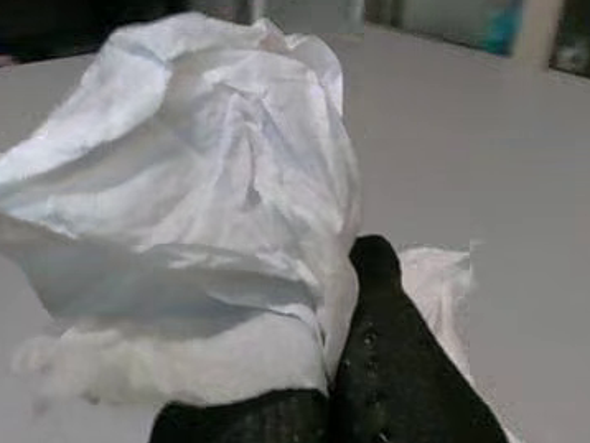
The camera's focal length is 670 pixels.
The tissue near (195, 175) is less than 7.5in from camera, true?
Yes

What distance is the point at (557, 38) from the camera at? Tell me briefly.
47.9in or so.

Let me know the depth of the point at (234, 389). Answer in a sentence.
It's about 2.6in away.

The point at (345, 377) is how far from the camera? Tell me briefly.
About 2.6in.

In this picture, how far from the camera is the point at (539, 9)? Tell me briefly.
Close to 47.7in.

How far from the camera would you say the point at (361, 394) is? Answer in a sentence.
That's 2.5in.

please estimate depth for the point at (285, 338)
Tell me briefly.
2.7in, roughly.

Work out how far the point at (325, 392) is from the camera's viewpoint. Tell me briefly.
Estimated at 2.6in.

